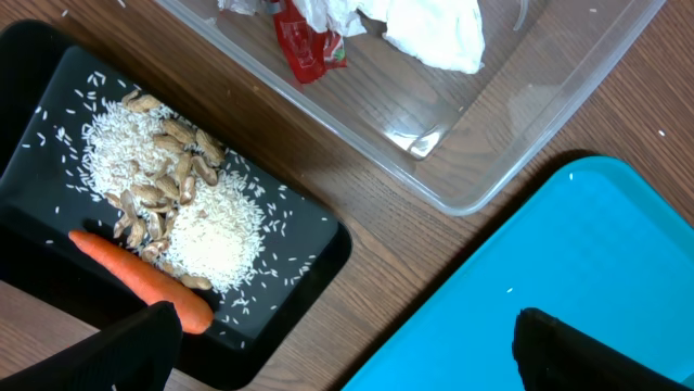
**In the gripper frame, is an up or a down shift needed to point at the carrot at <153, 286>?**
down

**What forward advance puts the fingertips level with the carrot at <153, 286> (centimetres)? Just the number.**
15.9

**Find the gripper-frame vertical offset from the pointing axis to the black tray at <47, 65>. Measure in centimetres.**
4.6 up

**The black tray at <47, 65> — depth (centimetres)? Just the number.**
25.5

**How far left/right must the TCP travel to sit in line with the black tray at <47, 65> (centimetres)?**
22.0 left

